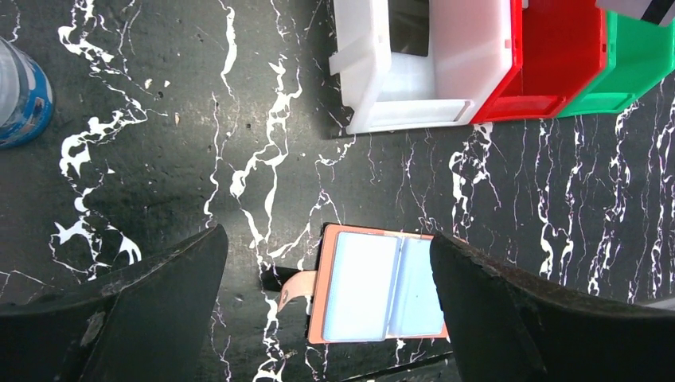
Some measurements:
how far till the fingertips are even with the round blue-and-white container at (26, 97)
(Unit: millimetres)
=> approximately 70 mm
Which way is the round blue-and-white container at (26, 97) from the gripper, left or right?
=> left
